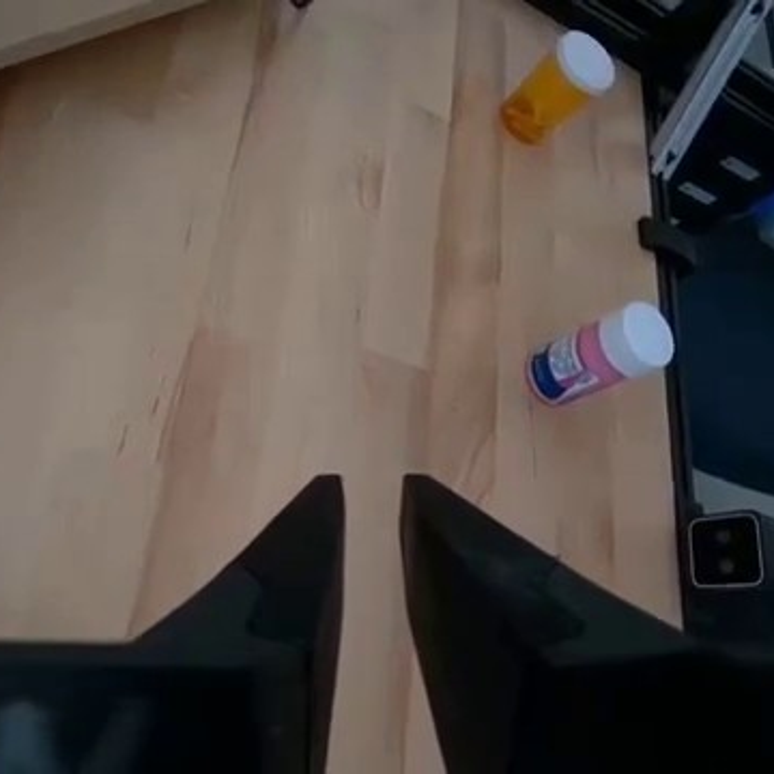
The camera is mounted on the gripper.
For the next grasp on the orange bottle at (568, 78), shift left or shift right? My answer: right.
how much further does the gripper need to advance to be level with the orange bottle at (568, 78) Close to 0.399 m.
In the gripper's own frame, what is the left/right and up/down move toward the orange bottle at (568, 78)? The gripper should go 0.152 m to the right and 0.094 m up.
